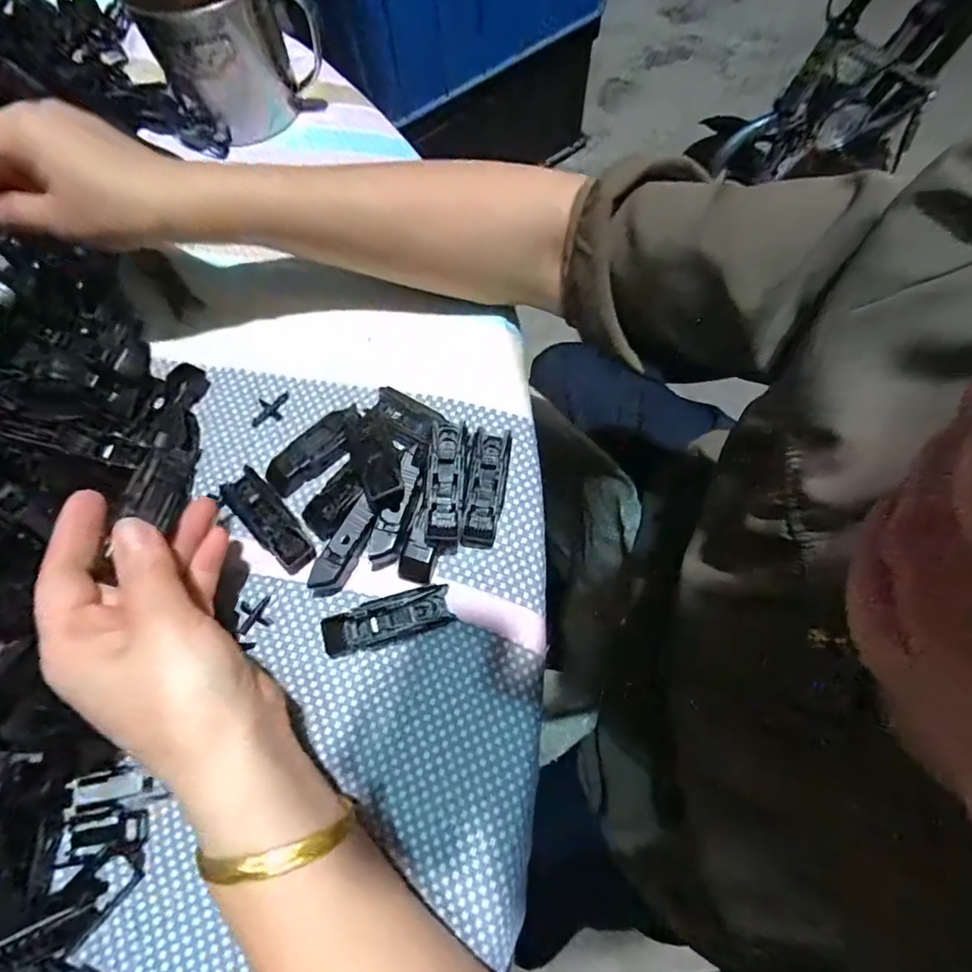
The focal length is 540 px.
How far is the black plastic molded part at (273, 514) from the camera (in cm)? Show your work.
Endpoints: (230, 482), (306, 565)
True size ≈ 6.4 cm
Apparent size = √((306 - 230)² + (565 - 482)²) = 113 px
Distance = focal length · true size / apparent size = 540 · 6.4 / 113 = 30.6 cm
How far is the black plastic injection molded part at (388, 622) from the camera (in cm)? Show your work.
Endpoints: (322, 640), (447, 604)
True size ≈ 6.7 cm
Apparent size = √((447 - 322)² + (640 - 604)²) = 130 px
Distance = focal length · true size / apparent size = 540 · 6.7 / 130 = 27.8 cm
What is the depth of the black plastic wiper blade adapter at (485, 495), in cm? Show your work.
Endpoints: (491, 434), (477, 548)
True size ≈ 6.6 cm
Apparent size = √((491 - 477)² + (548 - 434)²) = 115 px
Distance = focal length · true size / apparent size = 540 · 6.6 / 115 = 31.0 cm
